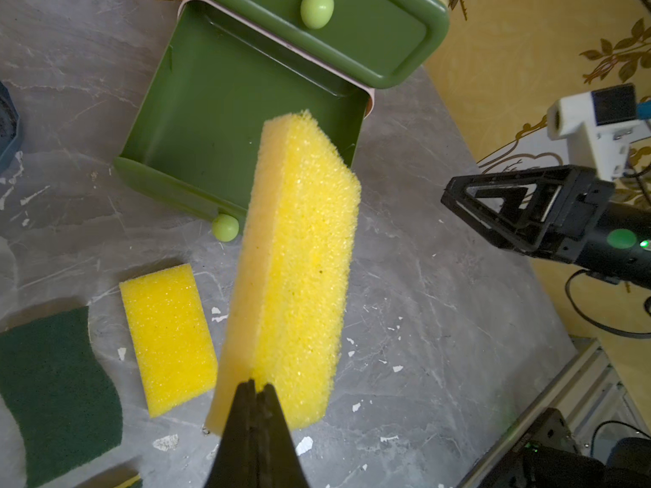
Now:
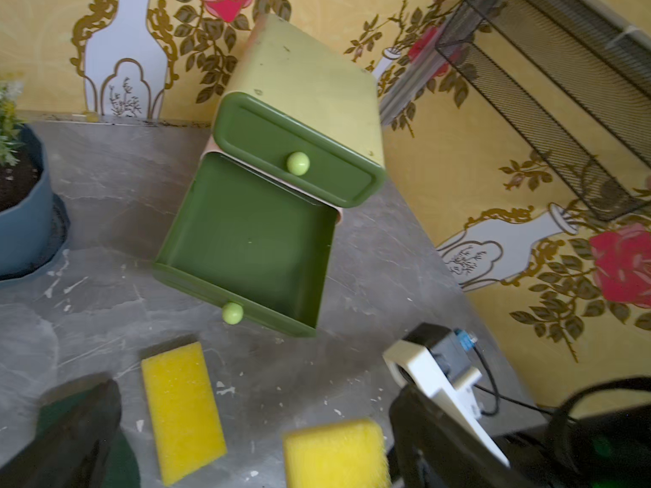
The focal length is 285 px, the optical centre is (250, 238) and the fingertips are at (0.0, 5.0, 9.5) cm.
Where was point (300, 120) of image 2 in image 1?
out of view
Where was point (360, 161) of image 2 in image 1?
out of view
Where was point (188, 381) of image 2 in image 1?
[175, 306]
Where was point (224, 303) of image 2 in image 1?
[214, 215]
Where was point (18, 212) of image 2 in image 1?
out of view
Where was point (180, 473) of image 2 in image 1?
[169, 403]
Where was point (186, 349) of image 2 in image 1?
[173, 271]
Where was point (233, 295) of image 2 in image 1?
[225, 202]
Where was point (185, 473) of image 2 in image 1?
[175, 403]
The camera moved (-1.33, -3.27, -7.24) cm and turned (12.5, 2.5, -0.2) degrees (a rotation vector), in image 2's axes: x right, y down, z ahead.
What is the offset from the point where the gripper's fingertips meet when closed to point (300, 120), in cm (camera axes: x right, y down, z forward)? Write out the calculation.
In image 1: out of view, so can't triangulate
Depth: about 28.6 cm
Right of the camera: about 5.0 cm
Down from the camera: about -11.0 cm
From the fingertips = (right, down, depth) - fingertips = (5.0, -11.0, 28.6) - (0.0, 5.0, 9.5) = (5.0, -16.0, 19.1) cm
Between the fingers? no
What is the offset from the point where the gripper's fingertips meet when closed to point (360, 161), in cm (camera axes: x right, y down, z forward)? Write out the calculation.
In image 1: out of view, so can't triangulate
Depth: about 30.3 cm
Right of the camera: about 11.7 cm
Down from the camera: about -7.7 cm
From the fingertips = (right, down, depth) - fingertips = (11.7, -7.7, 30.3) - (0.0, 5.0, 9.5) = (11.7, -12.7, 20.8) cm
Between the fingers? no
